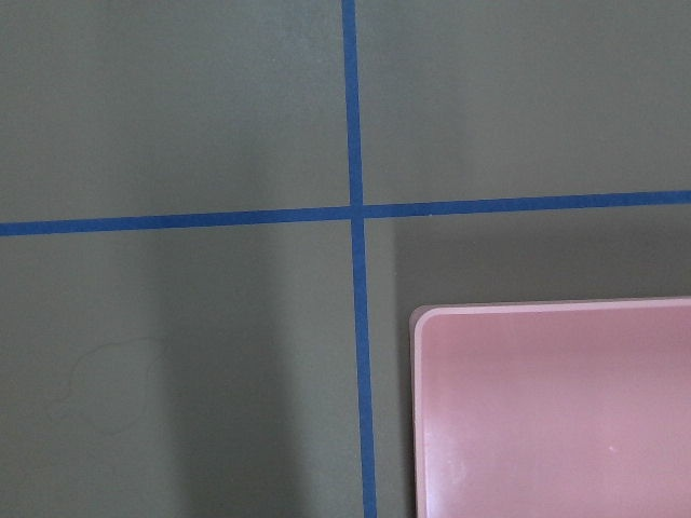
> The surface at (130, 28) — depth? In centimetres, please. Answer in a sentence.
The distance between the lens and the surface at (130, 28) is 38.6 cm.
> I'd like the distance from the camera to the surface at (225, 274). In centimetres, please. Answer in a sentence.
In camera coordinates, the surface at (225, 274) has a depth of 38.7 cm.
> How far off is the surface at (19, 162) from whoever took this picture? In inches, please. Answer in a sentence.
The z-distance from the camera to the surface at (19, 162) is 15.2 in.
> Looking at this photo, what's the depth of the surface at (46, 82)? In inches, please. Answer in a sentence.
The surface at (46, 82) sits 15.2 in from the camera.
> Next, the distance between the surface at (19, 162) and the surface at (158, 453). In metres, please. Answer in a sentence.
The 3D distance between the surface at (19, 162) and the surface at (158, 453) comes to 0.251 m.
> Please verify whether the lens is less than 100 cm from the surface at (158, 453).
yep
